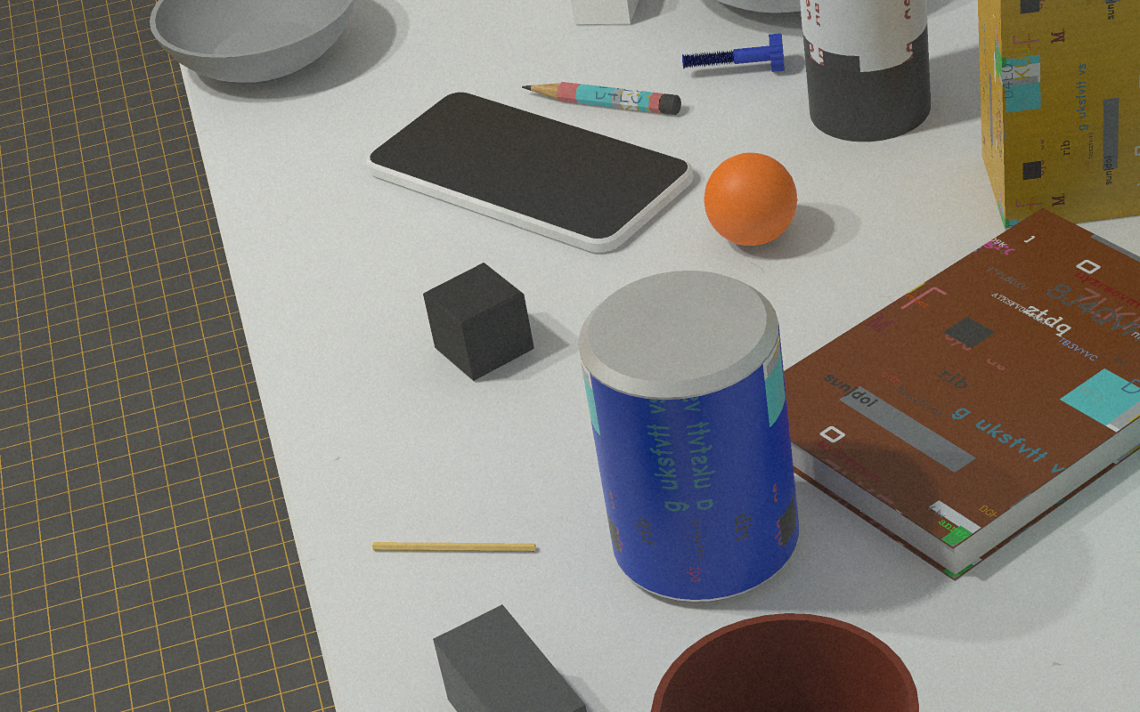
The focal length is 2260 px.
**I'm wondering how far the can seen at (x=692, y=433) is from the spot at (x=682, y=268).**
24 centimetres

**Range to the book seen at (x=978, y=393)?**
91 centimetres

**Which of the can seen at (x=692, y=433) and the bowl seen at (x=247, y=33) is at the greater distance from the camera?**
the bowl

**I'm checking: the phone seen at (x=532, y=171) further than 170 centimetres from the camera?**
no

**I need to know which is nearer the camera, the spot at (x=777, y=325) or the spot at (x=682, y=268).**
the spot at (x=777, y=325)

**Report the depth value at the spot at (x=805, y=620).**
75 centimetres

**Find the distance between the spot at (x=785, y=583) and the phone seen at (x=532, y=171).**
31 centimetres

